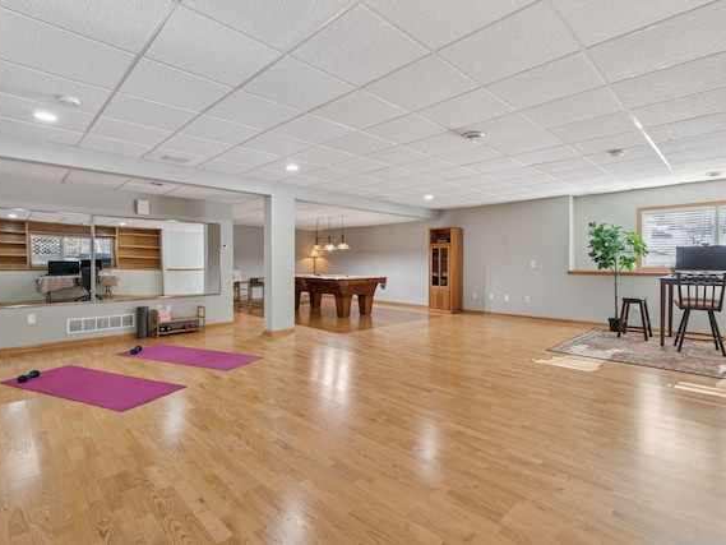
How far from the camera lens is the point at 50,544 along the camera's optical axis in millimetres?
1490

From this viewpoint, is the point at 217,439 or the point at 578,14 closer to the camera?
the point at 578,14

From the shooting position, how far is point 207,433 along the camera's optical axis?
8.31 feet

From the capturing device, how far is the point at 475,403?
10.3 ft

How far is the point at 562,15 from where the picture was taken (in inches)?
80.4

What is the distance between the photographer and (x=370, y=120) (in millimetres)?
3434

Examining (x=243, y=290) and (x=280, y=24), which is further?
(x=243, y=290)

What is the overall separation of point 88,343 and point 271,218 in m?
3.26

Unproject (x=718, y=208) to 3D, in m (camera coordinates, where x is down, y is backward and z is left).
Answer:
(-1.02, -6.17, -5.65)

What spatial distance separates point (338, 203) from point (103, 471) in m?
5.58

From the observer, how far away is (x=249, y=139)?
153 inches

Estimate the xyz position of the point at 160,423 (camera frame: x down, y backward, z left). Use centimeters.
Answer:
(111, -269, 150)

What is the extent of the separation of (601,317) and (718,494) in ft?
19.1

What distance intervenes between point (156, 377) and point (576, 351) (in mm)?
5107

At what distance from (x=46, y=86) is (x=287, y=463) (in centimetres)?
313

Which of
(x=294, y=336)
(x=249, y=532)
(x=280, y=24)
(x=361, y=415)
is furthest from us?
(x=294, y=336)

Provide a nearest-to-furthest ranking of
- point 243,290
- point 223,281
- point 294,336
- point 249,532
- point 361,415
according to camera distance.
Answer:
point 249,532 < point 361,415 < point 294,336 < point 223,281 < point 243,290

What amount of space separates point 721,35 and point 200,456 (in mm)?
3947

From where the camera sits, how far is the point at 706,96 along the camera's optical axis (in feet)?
9.96

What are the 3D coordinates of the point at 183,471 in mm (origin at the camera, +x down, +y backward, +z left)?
(1122, -2059, 1017)

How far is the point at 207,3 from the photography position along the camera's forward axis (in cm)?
185

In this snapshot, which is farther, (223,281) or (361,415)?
(223,281)

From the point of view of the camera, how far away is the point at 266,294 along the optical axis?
6.05 m
